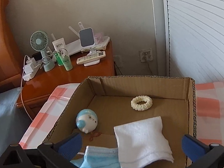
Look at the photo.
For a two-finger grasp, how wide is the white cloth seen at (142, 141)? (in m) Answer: 0.086 m
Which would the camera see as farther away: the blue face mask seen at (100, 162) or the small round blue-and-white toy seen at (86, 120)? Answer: the small round blue-and-white toy
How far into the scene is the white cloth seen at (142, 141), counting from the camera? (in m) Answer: 0.261 m
